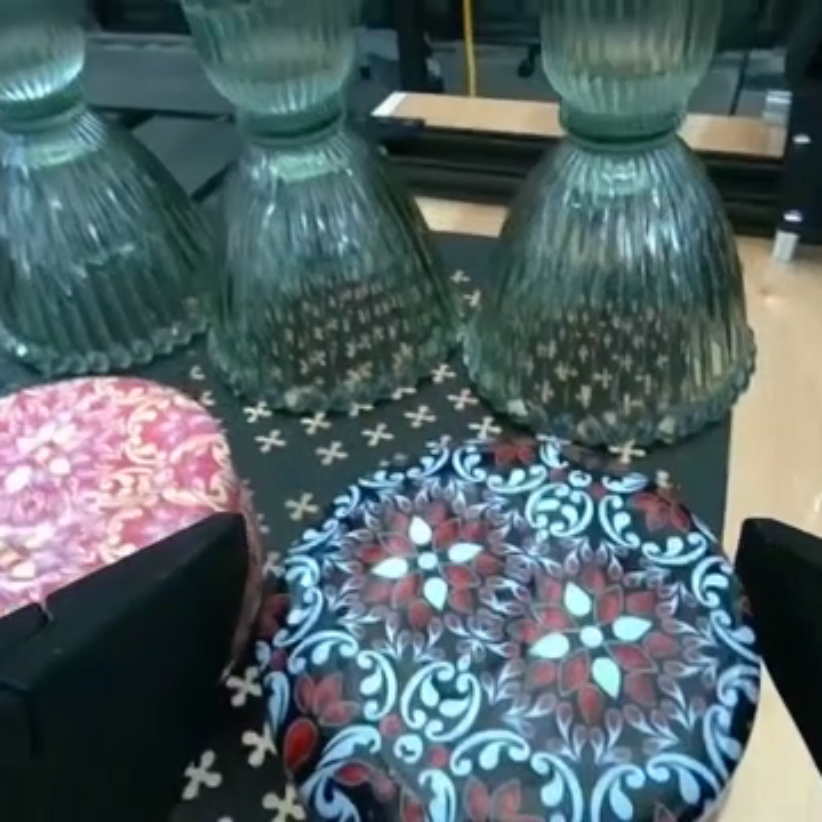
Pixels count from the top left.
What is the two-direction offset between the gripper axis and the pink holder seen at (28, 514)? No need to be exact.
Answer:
7 centimeters to the left, then 0 centimeters up
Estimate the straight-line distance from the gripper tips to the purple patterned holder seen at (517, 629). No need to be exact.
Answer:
about 2 centimeters
